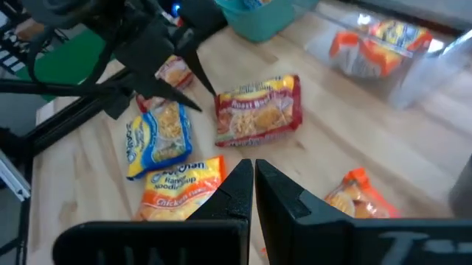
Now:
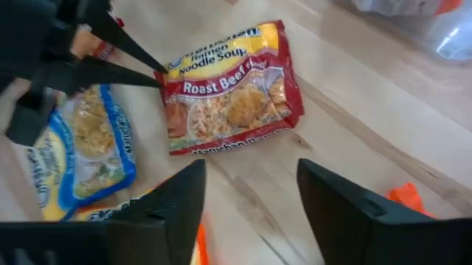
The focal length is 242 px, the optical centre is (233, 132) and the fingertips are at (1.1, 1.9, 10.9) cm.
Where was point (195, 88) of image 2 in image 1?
[238, 105]
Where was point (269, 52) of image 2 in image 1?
[286, 89]
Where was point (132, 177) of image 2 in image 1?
[189, 153]
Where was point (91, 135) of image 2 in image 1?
[168, 127]
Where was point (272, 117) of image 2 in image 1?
[282, 123]
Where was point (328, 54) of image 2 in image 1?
[324, 96]
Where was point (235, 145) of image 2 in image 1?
[257, 140]
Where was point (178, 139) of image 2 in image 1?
[222, 134]
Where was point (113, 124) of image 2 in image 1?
[182, 123]
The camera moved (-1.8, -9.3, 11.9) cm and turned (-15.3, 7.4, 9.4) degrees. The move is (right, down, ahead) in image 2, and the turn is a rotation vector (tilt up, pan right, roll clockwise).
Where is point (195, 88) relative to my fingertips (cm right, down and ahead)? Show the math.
Same point in image 1: (238, 105)
Lens distortion: small
Corrected for the turn = (238, 105) rotated by (15.3, -7.4, -9.4) degrees = (195, 38)
Disparity in y = 38 − 88 = -50 px
Pixels from centre = 38 − 132 = -94 px
Depth = (focal length × move down − pixels from centre × move ahead) ÷ disparity = (242 × (-9.3) − (-94) × 11.9) ÷ (-50) = (-2250.6 − (-1118.6)) ÷ (-50) = -1132 ÷ (-50) = 22.6 cm
Right of the camera = (x − centre x) × depth ÷ focal length = (195 − 233) × 22.6 ÷ 242 = -3.5 cm
Down from the camera = (y − centre y) × depth ÷ focal length = (88 − 132) × 22.6 ÷ 242 = -4.1 cm
From the fingertips = (right, down, depth) − fingertips = (-3.5, -4.1, 22.6) − (1.1, 1.9, 10.9) = (-4.6, -6.0, 11.7) cm
Between the fingers? no
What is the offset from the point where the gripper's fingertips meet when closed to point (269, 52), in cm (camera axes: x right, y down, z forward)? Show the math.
Same point in image 1: (286, 89)
Lens distortion: small
Corrected for the turn = (286, 89) rotated by (15.3, -7.4, -9.4) degrees = (243, 13)
Disparity in y = 13 − 52 = -39 px
Pixels from centre = 13 − 132 = -119 px
Depth = (focal length × move down − pixels from centre × move ahead) ÷ disparity = (242 × (-9.3) − (-119) × 11.9) ÷ (-39) = (-2250.6 − (-1416.1)) ÷ (-39) = -834.5 ÷ (-39) = 21.4 cm
Right of the camera = (x − centre x) × depth ÷ focal length = (269 − 233) × 21.4 ÷ 242 = 3.2 cm
Down from the camera = (y − centre y) × depth ÷ focal length = (52 − 132) × 21.4 ÷ 242 = -7.1 cm
From the fingertips = (right, down, depth) − fingertips = (3.2, -7.1, 21.4) − (1.1, 1.9, 10.9) = (2.1, -9.0, 10.5) cm
Between the fingers? no
